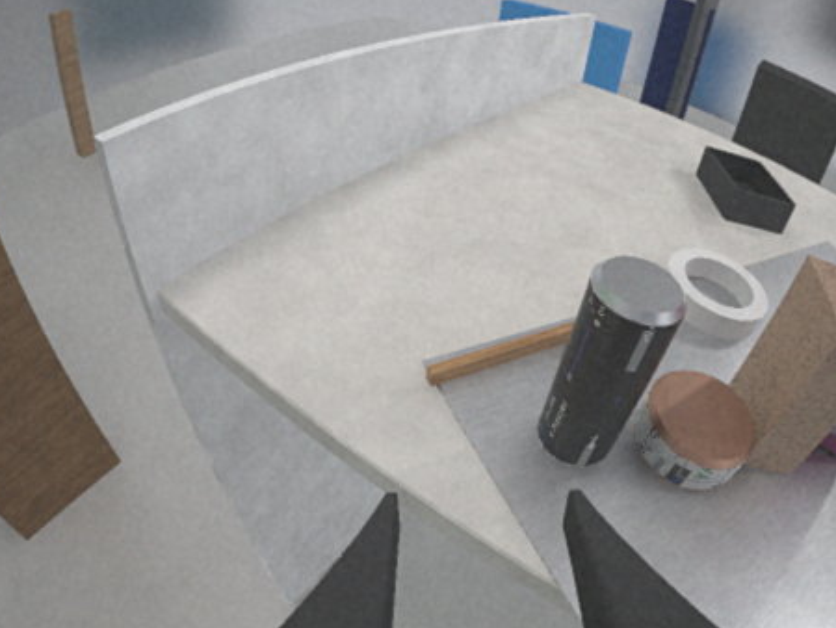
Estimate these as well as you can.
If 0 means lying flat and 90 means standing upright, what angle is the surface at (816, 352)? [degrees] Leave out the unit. 90
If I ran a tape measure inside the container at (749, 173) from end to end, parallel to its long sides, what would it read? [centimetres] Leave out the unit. 13.1
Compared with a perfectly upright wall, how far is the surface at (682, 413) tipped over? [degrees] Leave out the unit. 90
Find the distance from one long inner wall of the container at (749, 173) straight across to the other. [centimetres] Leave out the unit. 9.2
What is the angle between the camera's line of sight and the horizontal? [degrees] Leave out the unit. 42
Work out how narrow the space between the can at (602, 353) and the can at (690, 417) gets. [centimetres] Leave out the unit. 1.8
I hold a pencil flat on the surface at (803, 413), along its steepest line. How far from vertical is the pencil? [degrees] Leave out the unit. 0
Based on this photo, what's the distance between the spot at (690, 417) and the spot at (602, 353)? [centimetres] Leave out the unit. 11.2
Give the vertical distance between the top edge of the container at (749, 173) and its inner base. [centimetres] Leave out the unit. 4.3
